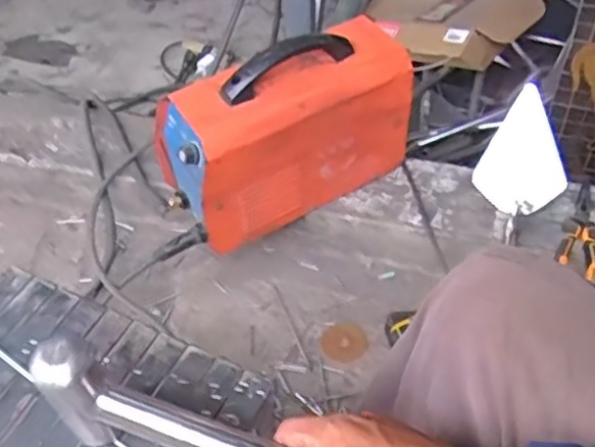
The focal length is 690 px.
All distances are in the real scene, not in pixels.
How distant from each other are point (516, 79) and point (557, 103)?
0.712m

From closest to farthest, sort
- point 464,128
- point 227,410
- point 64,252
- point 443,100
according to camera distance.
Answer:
1. point 227,410
2. point 64,252
3. point 464,128
4. point 443,100

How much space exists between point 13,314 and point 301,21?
0.811 meters

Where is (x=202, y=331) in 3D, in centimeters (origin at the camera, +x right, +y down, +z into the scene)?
(-13.8, 15.7, 100.4)

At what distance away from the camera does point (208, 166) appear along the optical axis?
0.840 meters

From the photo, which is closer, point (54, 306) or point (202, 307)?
point (54, 306)

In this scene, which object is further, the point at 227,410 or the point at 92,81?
the point at 92,81

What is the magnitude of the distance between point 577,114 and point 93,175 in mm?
744

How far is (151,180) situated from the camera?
3.429 feet

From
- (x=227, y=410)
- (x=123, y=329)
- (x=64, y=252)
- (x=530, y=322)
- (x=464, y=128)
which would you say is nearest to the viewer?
(x=530, y=322)

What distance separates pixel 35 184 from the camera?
112.9cm

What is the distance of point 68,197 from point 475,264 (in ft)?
2.741

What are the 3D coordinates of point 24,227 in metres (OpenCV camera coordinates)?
(-0.449, 0.007, 1.135)

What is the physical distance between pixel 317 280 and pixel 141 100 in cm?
89.7

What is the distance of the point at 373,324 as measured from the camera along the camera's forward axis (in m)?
1.000

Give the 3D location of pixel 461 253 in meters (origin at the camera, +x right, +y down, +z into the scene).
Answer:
(0.231, 0.042, 0.986)

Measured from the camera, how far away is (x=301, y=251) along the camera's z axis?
107.8cm

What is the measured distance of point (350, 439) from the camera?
37.6cm

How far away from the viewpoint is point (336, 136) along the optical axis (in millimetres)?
906

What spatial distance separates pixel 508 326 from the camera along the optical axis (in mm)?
421

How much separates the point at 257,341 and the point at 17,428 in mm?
521

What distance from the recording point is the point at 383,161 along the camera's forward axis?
1012mm

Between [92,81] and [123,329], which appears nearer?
[123,329]
